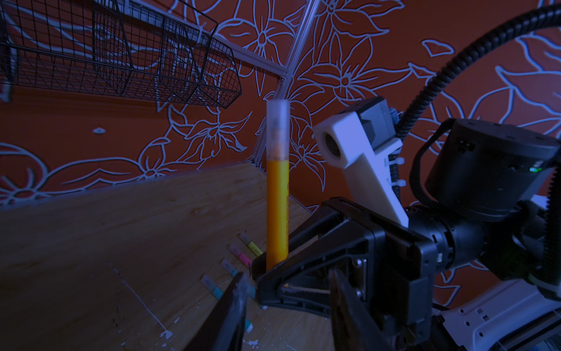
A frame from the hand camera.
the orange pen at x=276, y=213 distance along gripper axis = 4 cm
